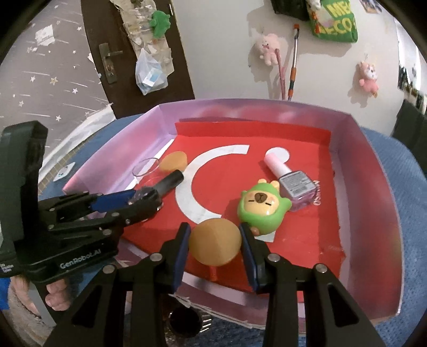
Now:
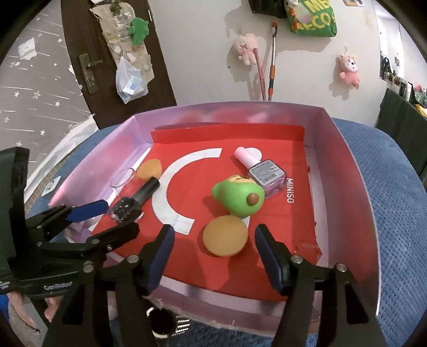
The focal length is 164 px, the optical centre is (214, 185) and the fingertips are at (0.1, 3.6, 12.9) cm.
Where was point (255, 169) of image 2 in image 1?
[286, 179]
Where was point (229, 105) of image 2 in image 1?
[255, 102]
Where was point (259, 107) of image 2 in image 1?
[285, 107]
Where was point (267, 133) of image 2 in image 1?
[294, 133]
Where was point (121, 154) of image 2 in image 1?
[143, 143]
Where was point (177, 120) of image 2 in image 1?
[202, 113]
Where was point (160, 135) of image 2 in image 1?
[185, 127]
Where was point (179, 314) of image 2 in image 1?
[204, 314]
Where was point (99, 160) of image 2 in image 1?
[119, 148]
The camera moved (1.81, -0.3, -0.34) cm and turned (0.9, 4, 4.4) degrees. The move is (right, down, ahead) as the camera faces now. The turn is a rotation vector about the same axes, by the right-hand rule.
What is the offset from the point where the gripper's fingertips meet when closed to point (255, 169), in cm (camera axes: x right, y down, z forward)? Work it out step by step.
Same point in image 1: (286, 179)
Lens distortion: too large to triangulate
Depth by eye ≈ 16.9 cm
Right of the camera ≈ 4.4 cm
Down from the camera ≈ -1.7 cm
Offset = (right, down, depth) − fingertips = (4.4, -1.7, 16.9) − (0.1, 3.6, 12.9) = (4.3, -5.3, 4.0) cm
If I closed now, would that point be between the fingertips? no
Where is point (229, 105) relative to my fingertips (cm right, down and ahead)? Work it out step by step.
Same point in image 1: (255, 102)
Lens distortion: too large to triangulate
Depth by eye ≈ 20.4 cm
Right of the camera ≈ 2.1 cm
Down from the camera ≈ -10.9 cm
Offset = (right, down, depth) − fingertips = (2.1, -10.9, 20.4) − (0.1, 3.6, 12.9) = (2.0, -14.5, 7.5) cm
If I closed now, would that point be between the fingertips? no
